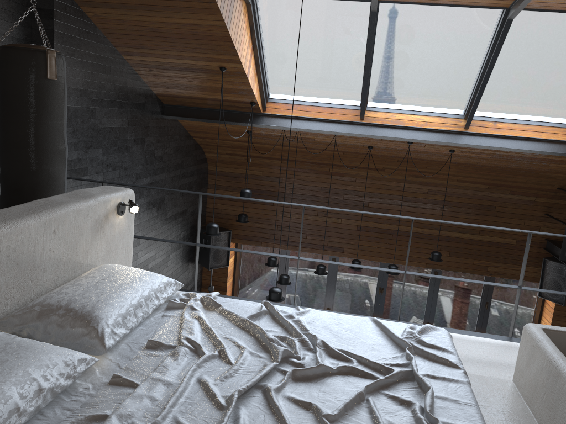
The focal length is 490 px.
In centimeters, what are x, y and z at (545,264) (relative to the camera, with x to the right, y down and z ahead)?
(430, 87, 801)

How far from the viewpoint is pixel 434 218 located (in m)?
8.55

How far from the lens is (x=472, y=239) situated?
8.51 m

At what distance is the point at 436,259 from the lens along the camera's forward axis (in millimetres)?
7107

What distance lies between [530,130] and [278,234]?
4.59 metres

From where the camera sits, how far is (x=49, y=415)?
5.20 feet

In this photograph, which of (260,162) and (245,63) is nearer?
(245,63)

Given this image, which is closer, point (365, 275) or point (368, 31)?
point (368, 31)

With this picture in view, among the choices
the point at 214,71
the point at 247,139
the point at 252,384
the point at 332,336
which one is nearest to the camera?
the point at 252,384

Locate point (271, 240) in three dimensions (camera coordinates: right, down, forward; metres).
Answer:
(-0.21, 0.55, 9.11)

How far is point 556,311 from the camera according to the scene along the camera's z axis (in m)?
8.49

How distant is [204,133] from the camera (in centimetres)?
771

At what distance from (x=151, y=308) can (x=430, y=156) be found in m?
5.77

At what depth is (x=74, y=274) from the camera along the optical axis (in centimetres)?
256

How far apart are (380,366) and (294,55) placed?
4.60m

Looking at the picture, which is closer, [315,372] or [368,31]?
[315,372]

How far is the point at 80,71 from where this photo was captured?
4699 mm

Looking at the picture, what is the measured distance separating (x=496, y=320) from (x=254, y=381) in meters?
8.50

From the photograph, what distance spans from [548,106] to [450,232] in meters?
3.12

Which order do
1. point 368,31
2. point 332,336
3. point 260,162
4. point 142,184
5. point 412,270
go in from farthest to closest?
point 412,270
point 260,162
point 142,184
point 368,31
point 332,336

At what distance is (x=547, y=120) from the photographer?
6.06 m

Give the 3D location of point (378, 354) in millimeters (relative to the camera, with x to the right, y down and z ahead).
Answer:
(434, 648, 2217)

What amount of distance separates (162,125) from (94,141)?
5.75ft
